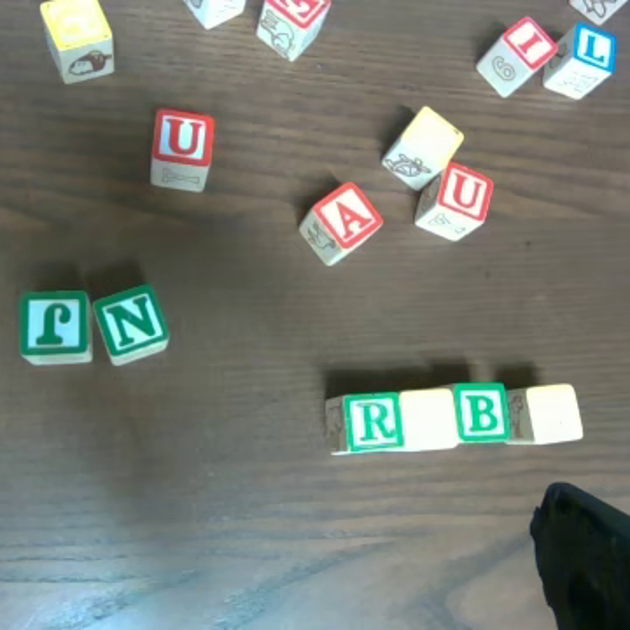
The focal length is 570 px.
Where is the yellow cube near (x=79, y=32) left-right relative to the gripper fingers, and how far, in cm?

My estimate is 9.2cm to the left.

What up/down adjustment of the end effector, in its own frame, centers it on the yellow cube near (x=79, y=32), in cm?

The gripper should go 7.5cm up.

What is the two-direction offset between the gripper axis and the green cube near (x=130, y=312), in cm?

You'd move 5.9cm to the left and 4.5cm down.

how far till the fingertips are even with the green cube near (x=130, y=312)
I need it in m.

0.171m in the pointing direction.

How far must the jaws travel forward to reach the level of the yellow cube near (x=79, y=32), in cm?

The yellow cube near (x=79, y=32): 25.9cm.

